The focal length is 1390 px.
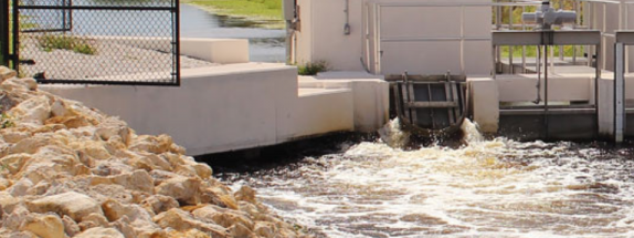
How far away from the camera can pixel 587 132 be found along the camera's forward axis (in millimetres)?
20516

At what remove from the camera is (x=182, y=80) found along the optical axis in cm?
1804

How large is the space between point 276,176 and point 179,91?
65.6 inches

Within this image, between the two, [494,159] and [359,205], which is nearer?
[359,205]

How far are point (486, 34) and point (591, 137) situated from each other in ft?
7.62

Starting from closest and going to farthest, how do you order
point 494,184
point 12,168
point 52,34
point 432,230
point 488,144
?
point 12,168 < point 432,230 < point 494,184 < point 488,144 < point 52,34

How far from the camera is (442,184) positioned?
16719 mm

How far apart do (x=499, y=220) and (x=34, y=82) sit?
5.22 m

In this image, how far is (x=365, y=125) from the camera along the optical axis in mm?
20022

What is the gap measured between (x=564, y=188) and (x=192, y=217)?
786 cm

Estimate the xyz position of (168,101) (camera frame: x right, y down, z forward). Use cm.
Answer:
(-189, -23, 1797)

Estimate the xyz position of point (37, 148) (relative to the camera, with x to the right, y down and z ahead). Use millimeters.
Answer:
(-2090, 220, 10632)

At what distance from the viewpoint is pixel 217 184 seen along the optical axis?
11917 mm

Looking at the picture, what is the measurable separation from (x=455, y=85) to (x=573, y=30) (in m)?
1.90

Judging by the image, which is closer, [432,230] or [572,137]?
[432,230]

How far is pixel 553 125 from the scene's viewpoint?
20459 mm

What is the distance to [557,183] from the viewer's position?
16734mm

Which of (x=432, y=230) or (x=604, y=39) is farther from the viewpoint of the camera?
(x=604, y=39)

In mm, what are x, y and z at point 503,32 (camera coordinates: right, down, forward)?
(2665, -1233, 19790)

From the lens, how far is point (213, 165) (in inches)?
733

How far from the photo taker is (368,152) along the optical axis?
1911cm

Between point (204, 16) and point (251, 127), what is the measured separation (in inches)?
1342

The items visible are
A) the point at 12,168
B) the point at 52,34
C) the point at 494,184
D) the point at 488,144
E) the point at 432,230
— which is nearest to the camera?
the point at 12,168
